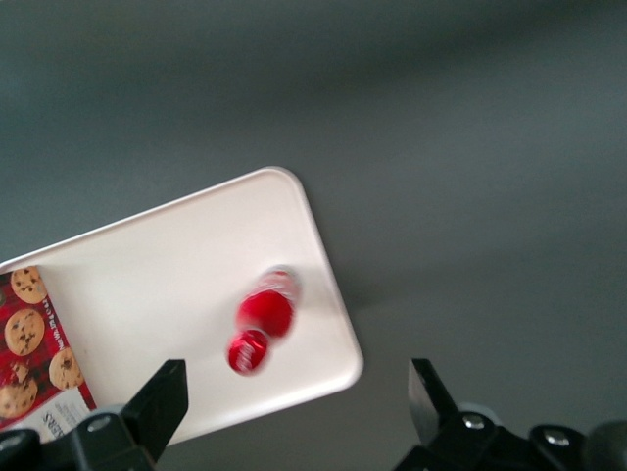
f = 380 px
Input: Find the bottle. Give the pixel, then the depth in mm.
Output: (262, 322), 299 mm
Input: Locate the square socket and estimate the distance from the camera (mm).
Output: No square socket in this image
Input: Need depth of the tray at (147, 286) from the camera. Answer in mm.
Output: 447 mm
